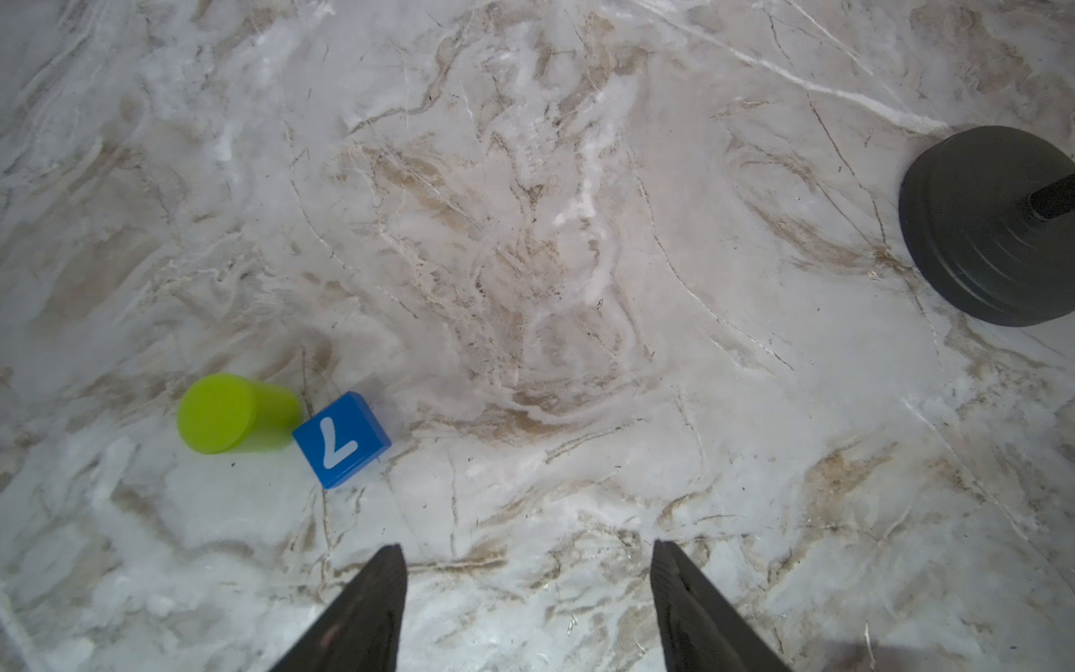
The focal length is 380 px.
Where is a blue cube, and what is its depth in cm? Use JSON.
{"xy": [341, 437], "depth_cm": 17.2}
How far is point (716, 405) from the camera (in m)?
0.200
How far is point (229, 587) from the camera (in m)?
0.171
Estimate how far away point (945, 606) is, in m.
0.188
